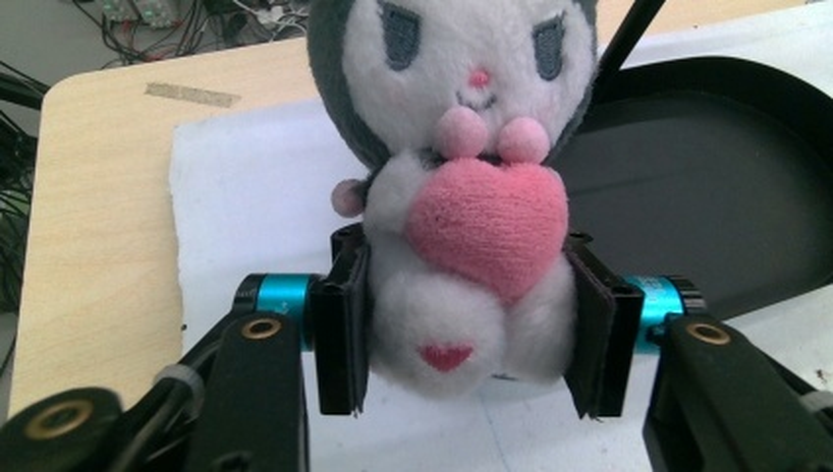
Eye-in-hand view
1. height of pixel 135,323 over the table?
0.0 centimeters.
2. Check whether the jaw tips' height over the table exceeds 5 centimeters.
Yes.
